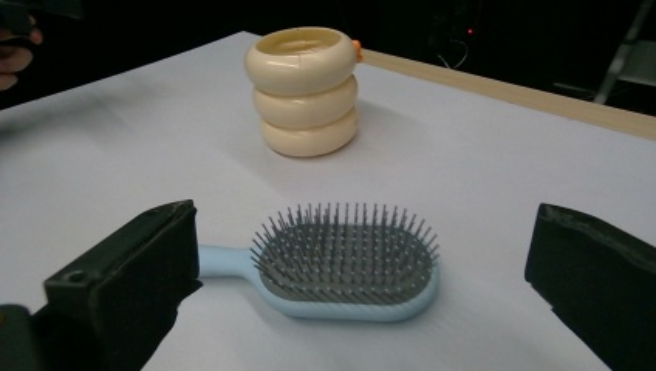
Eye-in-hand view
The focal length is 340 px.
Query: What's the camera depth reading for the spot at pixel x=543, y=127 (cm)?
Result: 33.8
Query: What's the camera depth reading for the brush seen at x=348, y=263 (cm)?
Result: 20.5
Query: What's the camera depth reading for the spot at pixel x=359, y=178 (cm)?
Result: 30.2
